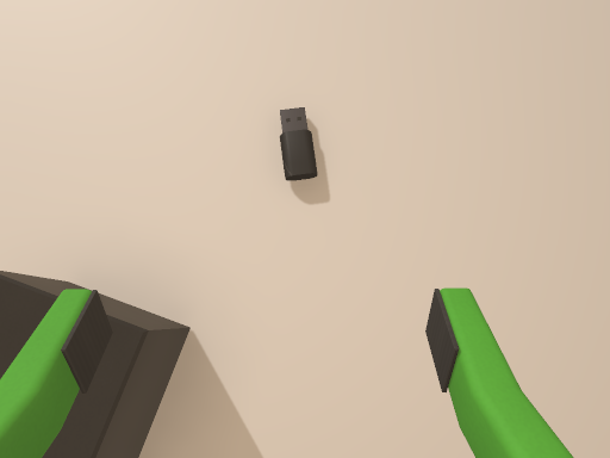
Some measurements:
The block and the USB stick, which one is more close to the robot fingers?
the block
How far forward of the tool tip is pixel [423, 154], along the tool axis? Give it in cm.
11.9 centimetres
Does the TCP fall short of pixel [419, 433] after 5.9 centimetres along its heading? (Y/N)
N
